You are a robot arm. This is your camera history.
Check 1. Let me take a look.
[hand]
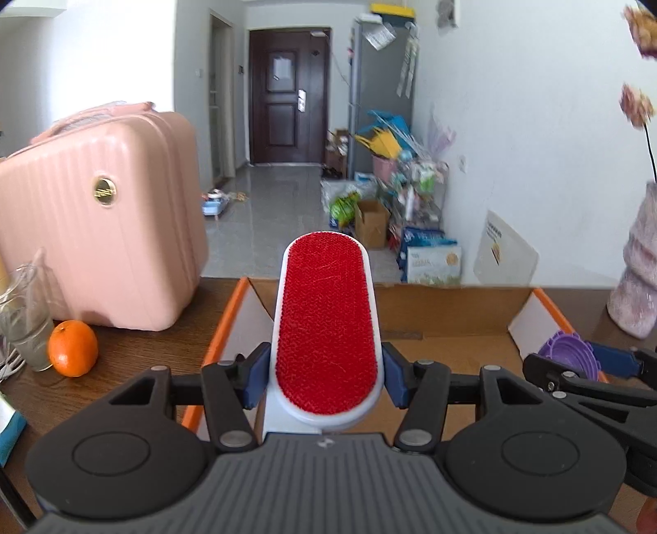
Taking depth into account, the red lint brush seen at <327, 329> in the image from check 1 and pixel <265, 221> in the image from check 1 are 2.5 m apart.
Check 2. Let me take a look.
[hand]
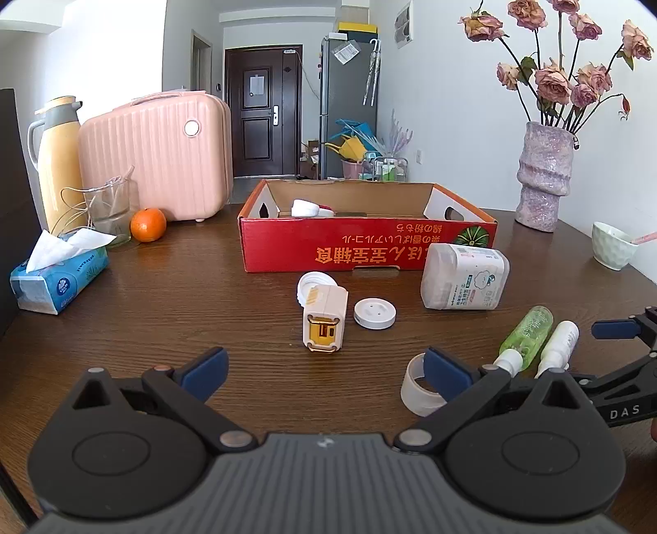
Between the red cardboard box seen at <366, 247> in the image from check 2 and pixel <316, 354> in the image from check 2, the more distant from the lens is the red cardboard box seen at <366, 247> in the image from check 2.
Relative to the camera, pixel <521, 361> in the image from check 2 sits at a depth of 0.2 m.
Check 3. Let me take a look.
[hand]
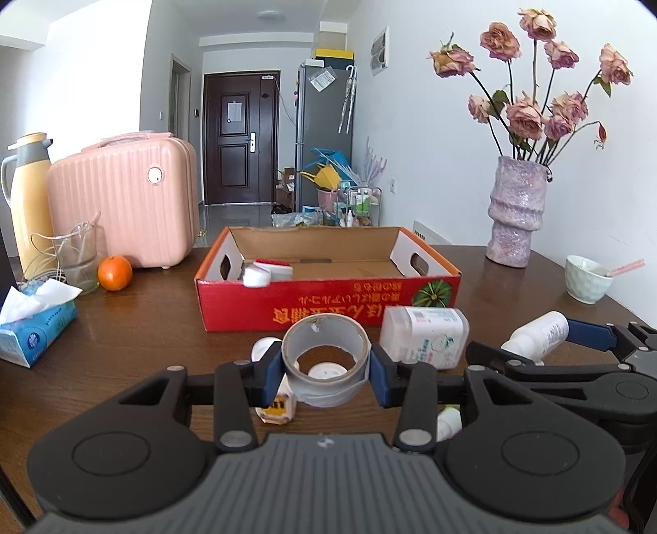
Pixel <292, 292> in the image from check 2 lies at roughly 0.3 m from the camera.
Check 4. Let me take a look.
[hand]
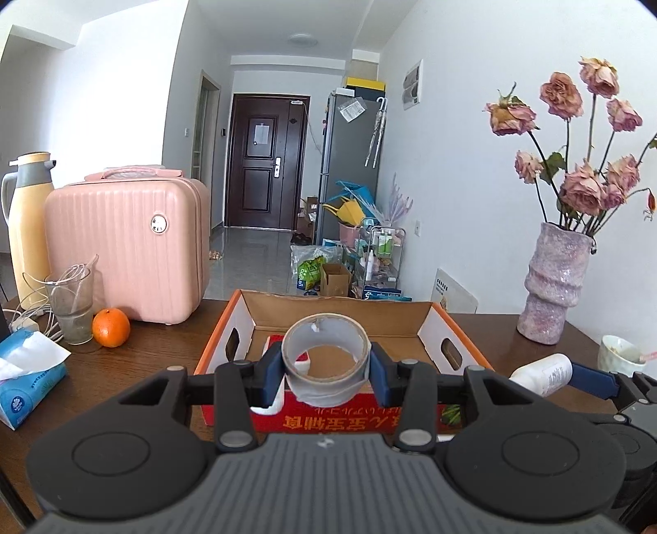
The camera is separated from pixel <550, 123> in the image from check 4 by 0.7 m.
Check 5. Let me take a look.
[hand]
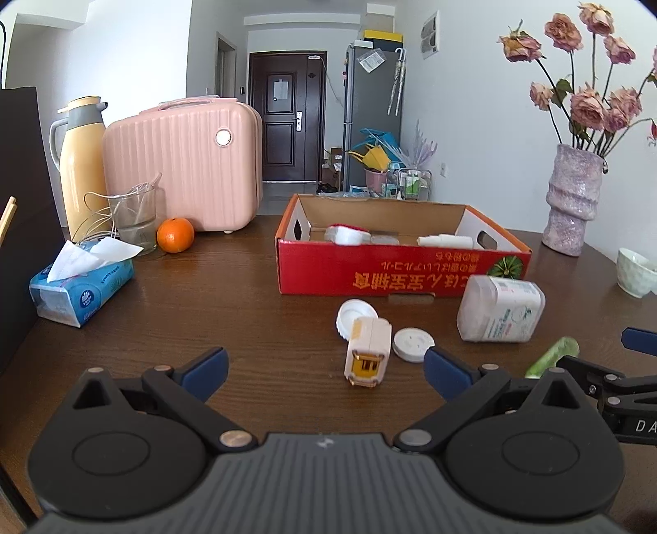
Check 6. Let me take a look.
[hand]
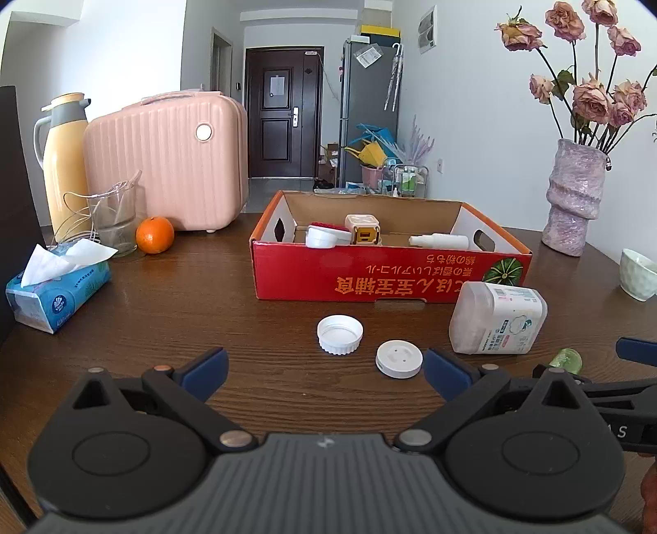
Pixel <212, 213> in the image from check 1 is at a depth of 2.5 m.
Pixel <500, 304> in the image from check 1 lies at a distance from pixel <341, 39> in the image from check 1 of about 4.4 m.
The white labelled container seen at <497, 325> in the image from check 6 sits 0.2 m from the camera.
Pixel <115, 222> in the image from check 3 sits 0.4 m from the camera.
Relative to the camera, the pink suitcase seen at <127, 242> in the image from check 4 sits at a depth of 0.4 m.
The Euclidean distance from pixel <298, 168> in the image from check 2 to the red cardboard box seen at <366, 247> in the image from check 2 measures 4.5 m.
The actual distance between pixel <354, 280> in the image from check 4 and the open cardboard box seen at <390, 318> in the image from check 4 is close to 1.8 m.
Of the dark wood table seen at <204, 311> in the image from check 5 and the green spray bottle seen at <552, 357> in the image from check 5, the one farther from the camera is the dark wood table.
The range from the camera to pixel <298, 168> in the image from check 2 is 4.6 m.
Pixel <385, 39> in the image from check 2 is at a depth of 2.2 m.
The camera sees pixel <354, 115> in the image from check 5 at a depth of 2.7 m.
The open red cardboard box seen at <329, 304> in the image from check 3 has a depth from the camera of 0.4 m.
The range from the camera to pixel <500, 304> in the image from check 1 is 0.3 m.
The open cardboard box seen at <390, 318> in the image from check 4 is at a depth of 0.5 m.
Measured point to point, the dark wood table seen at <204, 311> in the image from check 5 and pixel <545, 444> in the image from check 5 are 0.3 m apart.
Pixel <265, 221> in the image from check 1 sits 2.6 m from the camera.
